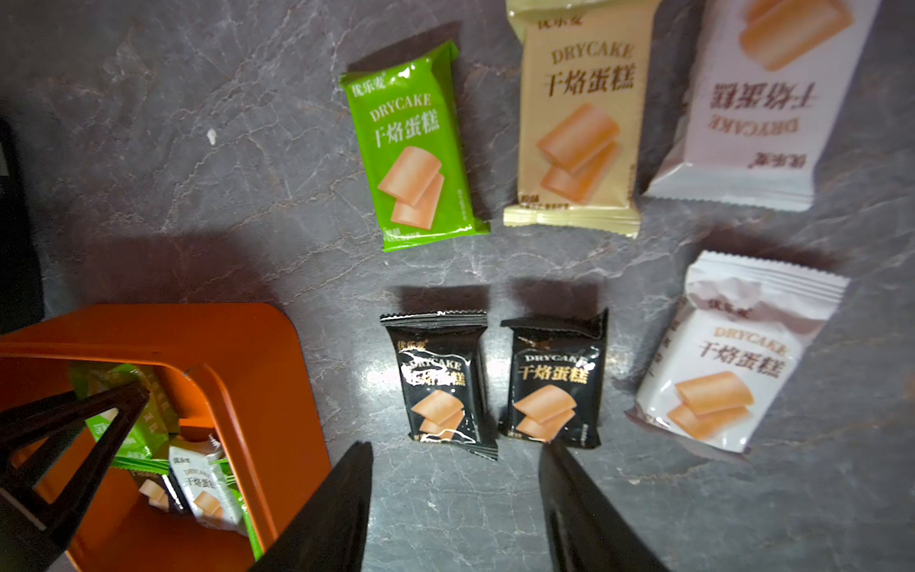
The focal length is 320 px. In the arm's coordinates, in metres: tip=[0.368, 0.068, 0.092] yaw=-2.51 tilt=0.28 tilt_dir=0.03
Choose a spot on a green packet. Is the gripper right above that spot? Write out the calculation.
Green packet: at (401, 98)
Where the gripper would land: (489, 333)
Gap right in the picture ~ -0.037 m
Gap up in the picture ~ 0.103 m
Picture right, in the arm's axes = (cos(yaw), sin(yaw)) = (cos(-2.51), sin(-2.51)) = (-0.807, -0.590)
Picture up, in the arm's axes = (-sin(yaw), cos(yaw)) = (0.590, -0.807)
Move = gap right * picture right + gap up * picture up = -0.037 * (-0.807, -0.590) + 0.103 * (0.590, -0.807) = (0.091, -0.061) m
Goal = tip + move = (0.368, 0.068) + (0.091, -0.061) = (0.459, 0.007) m
Distance to move = sqrt(0.091**2 + (-0.061)**2) = 0.110 m
Lined up (within 0.02 m)? 0.110 >= 0.02, so no
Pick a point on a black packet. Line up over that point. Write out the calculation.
Black packet: at (436, 338)
Where the gripper would land: (489, 333)
Gap right in the picture ~ -0.025 m
Gap up in the picture ~ 0.002 m
Picture right, in the arm's axes = (cos(yaw), sin(yaw)) = (cos(-2.51), sin(-2.51)) = (-0.807, -0.590)
Picture up, in the arm's axes = (-sin(yaw), cos(yaw)) = (0.590, -0.807)
Move = gap right * picture right + gap up * picture up = -0.025 * (-0.807, -0.590) + 0.002 * (0.590, -0.807) = (0.021, 0.013) m
Goal = tip + move = (0.368, 0.068) + (0.021, 0.013) = (0.389, 0.081) m
Distance to move = sqrt(0.021**2 + 0.013**2) = 0.025 m
Lined up already (within 0.02 m)? 0.025 >= 0.02, so no
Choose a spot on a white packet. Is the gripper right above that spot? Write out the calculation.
White packet: at (757, 306)
Where the gripper would land: (489, 333)
Gap right in the picture ~ 0.109 m
Gap up in the picture ~ 0.029 m
Picture right, in the arm's axes = (cos(yaw), sin(yaw)) = (cos(-2.51), sin(-2.51)) = (-0.807, -0.590)
Picture up, in the arm's axes = (-sin(yaw), cos(yaw)) = (0.590, -0.807)
Move = gap right * picture right + gap up * picture up = 0.109 * (-0.807, -0.590) + 0.029 * (0.590, -0.807) = (-0.071, -0.088) m
Goal = tip + move = (0.368, 0.068) + (-0.071, -0.088) = (0.297, -0.020) m
Distance to move = sqrt((-0.071)**2 + (-0.088)**2) = 0.113 m
Lined up (within 0.02 m)? 0.113 >= 0.02, so no
